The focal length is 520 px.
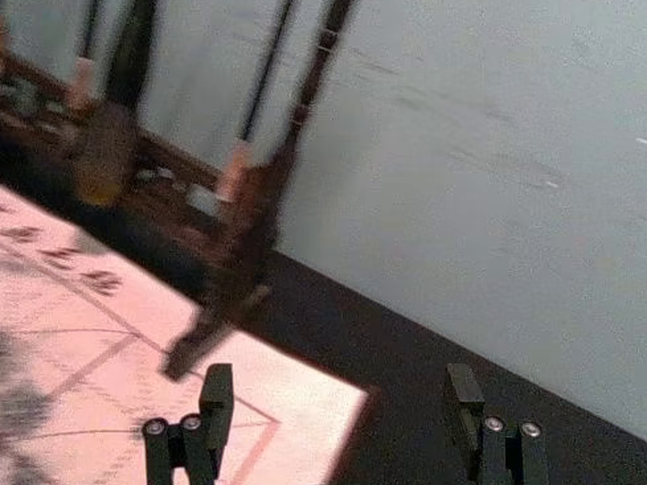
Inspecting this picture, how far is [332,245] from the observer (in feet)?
1.462

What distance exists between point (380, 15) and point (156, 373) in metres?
0.284

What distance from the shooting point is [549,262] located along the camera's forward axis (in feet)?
1.295

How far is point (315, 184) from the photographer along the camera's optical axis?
43.1 centimetres

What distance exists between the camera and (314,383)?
0.340 meters

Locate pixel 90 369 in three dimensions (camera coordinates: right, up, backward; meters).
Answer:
(-0.129, -0.070, -0.289)

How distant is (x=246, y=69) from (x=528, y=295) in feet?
0.940

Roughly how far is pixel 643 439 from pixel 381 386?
0.225 metres

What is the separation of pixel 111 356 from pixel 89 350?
0.013 meters

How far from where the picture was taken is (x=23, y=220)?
37.4 cm

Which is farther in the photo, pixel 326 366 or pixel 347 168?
pixel 347 168

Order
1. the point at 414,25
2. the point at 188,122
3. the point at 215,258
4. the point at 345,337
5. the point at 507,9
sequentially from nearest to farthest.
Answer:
the point at 215,258, the point at 507,9, the point at 414,25, the point at 345,337, the point at 188,122

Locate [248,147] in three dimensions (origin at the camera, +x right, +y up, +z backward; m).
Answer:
(-0.041, 0.052, -0.282)

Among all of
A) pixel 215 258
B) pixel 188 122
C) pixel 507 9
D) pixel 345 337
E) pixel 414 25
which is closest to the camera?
pixel 215 258

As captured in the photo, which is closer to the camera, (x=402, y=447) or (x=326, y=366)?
(x=402, y=447)

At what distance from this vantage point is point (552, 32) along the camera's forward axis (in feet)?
1.111

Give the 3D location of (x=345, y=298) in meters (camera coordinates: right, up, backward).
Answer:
(0.019, -0.046, -0.439)

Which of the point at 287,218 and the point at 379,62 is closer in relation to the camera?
the point at 379,62

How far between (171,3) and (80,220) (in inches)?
7.56

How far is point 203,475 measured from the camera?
4.94 inches

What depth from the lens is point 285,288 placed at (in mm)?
421

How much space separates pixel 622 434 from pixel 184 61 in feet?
1.512

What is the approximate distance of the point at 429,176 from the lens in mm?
400
